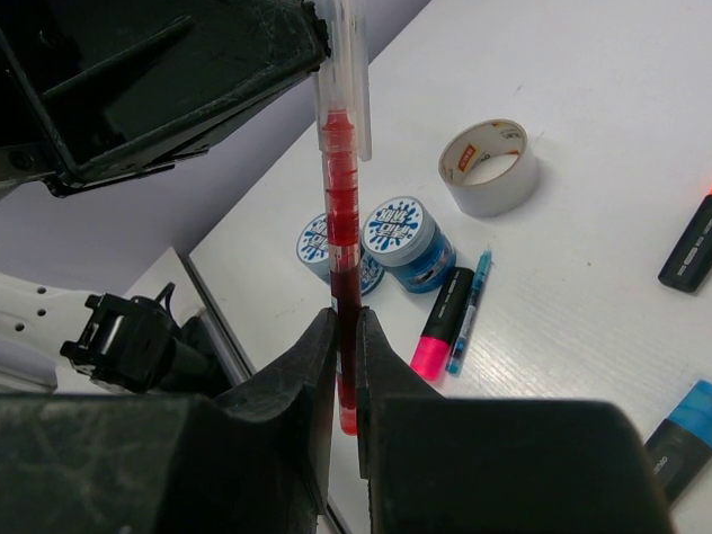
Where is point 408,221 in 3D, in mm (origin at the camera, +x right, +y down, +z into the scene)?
(45, -39, 377)

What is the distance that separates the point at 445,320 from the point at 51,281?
59.5cm

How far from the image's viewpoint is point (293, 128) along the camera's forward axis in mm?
737

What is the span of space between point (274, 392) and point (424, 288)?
33.7 cm

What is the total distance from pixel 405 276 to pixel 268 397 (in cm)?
32.3

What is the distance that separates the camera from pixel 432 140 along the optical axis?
526 mm

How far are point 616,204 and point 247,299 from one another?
41.4cm

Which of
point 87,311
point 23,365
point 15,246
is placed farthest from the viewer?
point 23,365

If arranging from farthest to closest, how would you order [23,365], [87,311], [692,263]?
1. [23,365]
2. [87,311]
3. [692,263]

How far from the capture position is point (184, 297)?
62.2 centimetres

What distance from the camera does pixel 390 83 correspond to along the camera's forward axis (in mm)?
641

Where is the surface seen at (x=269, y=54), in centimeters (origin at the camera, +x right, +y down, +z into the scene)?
(-2.1, -5.2, 10.8)

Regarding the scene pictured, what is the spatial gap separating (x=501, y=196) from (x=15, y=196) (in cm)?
61.2

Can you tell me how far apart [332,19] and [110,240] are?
67.0 cm

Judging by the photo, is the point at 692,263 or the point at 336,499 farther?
the point at 692,263

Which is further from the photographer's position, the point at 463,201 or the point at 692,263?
the point at 463,201

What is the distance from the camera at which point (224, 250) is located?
2.113 ft

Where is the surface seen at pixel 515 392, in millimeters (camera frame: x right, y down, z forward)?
(118, 93, 325)

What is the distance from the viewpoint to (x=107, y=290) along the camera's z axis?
700 mm

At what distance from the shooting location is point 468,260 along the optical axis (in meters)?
0.408

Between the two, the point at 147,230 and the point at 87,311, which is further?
the point at 147,230

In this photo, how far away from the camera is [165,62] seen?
0.379 ft

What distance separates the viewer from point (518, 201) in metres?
0.406
